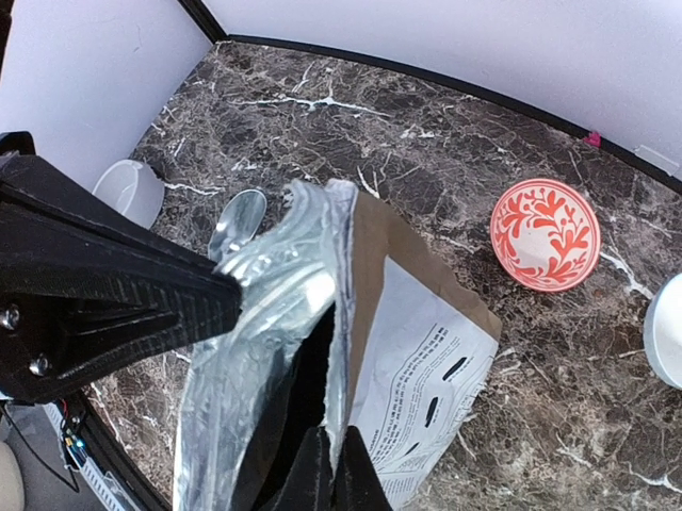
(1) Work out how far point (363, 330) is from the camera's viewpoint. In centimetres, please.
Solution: I'd estimate 9 cm.
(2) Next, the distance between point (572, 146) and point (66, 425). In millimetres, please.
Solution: approx 899 mm
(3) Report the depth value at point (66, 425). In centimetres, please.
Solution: Maybe 49 cm.
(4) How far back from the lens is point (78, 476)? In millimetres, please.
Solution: Around 456 mm.
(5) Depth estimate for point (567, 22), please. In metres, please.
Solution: 0.28 m.
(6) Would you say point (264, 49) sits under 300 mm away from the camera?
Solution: no
